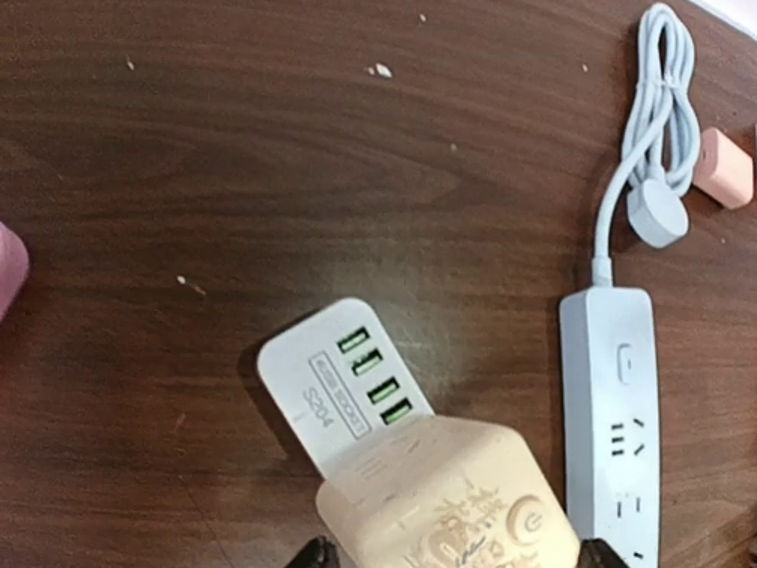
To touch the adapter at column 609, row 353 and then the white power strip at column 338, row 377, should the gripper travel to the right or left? Left
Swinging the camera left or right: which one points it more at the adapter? Right
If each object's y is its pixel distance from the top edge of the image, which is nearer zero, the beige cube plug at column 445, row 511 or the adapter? The adapter
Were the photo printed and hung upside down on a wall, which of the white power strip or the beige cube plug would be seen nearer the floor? The white power strip
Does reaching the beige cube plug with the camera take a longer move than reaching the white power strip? No
